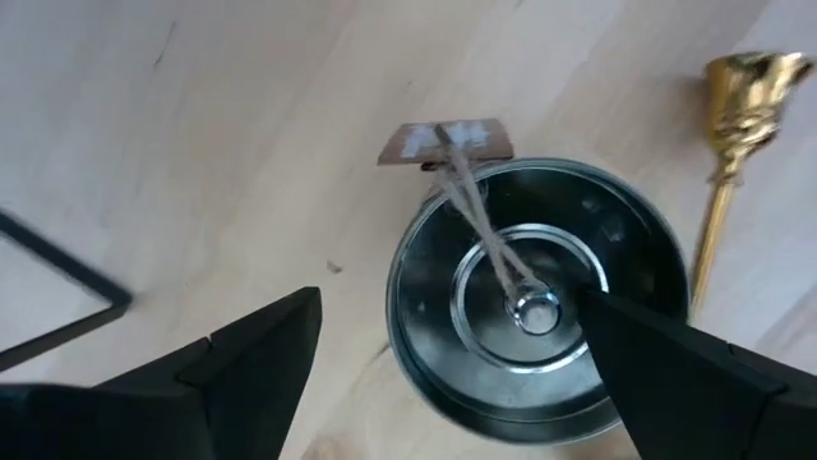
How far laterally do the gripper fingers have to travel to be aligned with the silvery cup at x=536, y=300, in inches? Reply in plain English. To be in line with the silvery cup at x=536, y=300, the fingertips should slide 0.9 inches right.
